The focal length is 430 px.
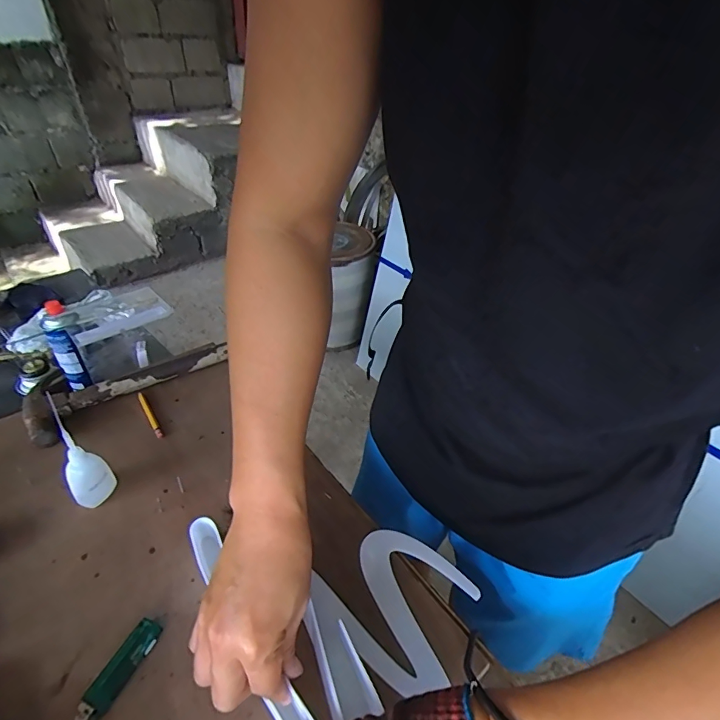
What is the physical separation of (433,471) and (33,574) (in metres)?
0.42

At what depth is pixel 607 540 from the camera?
42.7cm

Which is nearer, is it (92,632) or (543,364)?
(543,364)

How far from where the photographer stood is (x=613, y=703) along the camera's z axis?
229 mm

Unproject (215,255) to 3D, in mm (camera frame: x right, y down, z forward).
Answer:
(-874, -635, 2634)

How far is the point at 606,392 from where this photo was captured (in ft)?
0.81

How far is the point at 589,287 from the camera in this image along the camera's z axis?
0.716 ft

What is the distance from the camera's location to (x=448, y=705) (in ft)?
0.91

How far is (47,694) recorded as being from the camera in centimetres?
36.8

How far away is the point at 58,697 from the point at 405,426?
40.1 centimetres

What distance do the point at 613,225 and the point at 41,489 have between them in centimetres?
62.9

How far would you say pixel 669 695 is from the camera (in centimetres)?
21.5

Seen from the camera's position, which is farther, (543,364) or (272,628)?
(272,628)

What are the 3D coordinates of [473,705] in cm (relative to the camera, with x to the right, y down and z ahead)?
(7.2, 21.7, 27.3)

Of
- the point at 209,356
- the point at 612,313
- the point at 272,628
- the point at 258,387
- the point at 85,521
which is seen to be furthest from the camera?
the point at 209,356

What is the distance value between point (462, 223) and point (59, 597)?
505 mm

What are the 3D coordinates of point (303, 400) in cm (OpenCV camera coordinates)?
(-4.7, 3.4, 36.1)

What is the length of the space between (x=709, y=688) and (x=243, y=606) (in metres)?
0.27

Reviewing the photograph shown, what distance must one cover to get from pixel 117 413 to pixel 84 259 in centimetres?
208.8

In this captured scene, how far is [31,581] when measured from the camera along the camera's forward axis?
0.44m

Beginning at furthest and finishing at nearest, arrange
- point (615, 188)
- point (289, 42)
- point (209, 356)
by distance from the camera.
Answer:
point (209, 356) > point (289, 42) > point (615, 188)

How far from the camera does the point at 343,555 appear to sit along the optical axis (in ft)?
1.53

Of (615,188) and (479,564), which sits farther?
(479,564)
